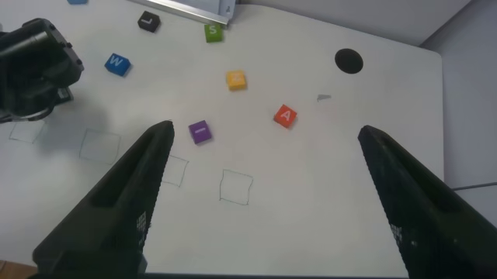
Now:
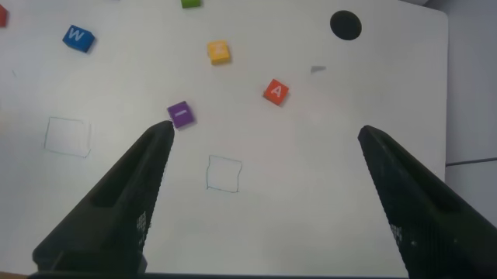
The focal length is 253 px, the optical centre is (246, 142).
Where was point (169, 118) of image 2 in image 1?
[188, 133]
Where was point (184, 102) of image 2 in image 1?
[204, 121]
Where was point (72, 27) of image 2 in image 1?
[113, 55]
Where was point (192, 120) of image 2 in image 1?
[210, 137]
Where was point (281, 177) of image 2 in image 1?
[288, 193]
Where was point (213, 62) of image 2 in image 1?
[231, 88]
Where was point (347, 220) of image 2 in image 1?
[350, 237]
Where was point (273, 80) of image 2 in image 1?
[283, 106]
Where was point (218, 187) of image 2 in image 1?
[230, 199]
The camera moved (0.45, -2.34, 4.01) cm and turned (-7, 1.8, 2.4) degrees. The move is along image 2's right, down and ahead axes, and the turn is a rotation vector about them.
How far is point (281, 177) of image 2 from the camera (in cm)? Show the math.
In image 1: (288, 193)
Lens distortion: small
With the camera's turn undone = (288, 193) rotated by (7, -1.8, -2.4) degrees = (281, 160)
Shift in y = 160 - 177 = -17 px
Pixels from centre = 160 - 142 = 18 px
Depth = (focal length × move down - pixels from centre × move ahead) / shift = (253 × (-2.34) - 18 × 4.01) / (-17) = (-592.02 - 72.18) / (-17) = -664.2 / (-17) = 39.1 cm
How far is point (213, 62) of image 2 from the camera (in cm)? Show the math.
In image 1: (231, 88)
Lens distortion: small
With the camera's turn undone = (231, 88) rotated by (7, -1.8, -2.4) degrees = (219, 55)
Shift in y = 55 - 62 = -7 px, too small to triangulate
Depth ≈ 39.5 cm
